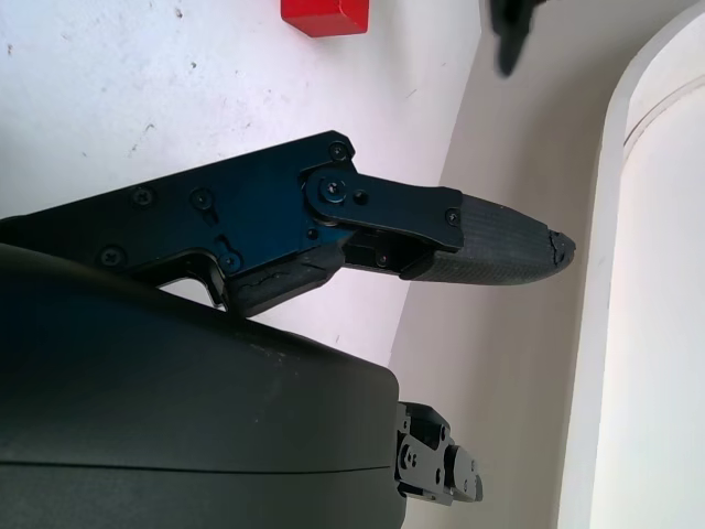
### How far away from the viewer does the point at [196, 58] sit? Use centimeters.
25.6 cm

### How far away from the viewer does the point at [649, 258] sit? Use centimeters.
86.9 cm

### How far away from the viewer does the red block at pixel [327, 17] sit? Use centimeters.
30.7 cm

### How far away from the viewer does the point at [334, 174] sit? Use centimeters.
8.6 cm

